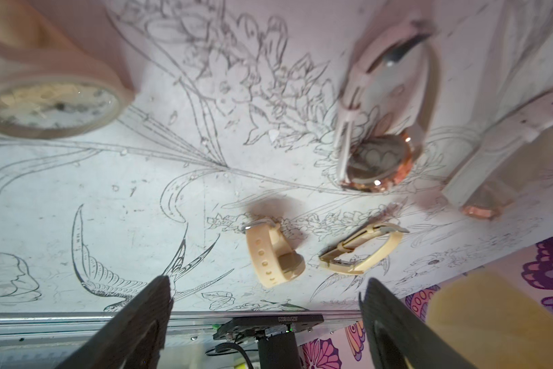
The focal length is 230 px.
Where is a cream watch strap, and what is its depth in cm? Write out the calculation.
Location: (277, 263)
Opposite edges: (259, 220), (286, 281)
Span in pixels = √((286 − 259)² + (281 − 220)²) = 67 px
Real span ≈ 3.7 cm
Distance = focal length × real span ÷ span in pixels = 230 × 3.7 ÷ 67 = 12.7 cm
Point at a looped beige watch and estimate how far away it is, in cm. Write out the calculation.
Location: (372, 231)
Opposite edges: (332, 271), (397, 225)
Span in pixels = √((397 − 332)² + (271 − 225)²) = 80 px
Real span ≈ 6.5 cm
Distance = focal length × real span ÷ span in pixels = 230 × 6.5 ÷ 80 = 18.7 cm
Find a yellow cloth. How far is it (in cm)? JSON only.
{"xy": [485, 318], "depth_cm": 13.5}
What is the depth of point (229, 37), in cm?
7.4
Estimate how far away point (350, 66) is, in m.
0.089
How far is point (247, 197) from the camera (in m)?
0.135
